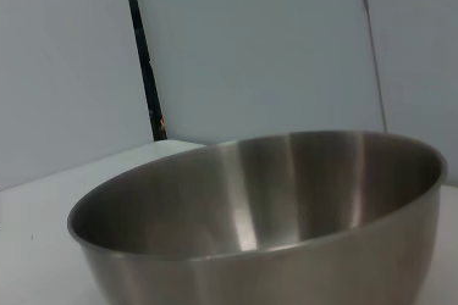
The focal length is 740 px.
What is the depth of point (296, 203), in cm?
50.9
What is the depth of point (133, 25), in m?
1.003
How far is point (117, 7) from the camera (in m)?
0.986
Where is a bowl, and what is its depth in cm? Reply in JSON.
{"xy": [259, 256], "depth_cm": 33.9}
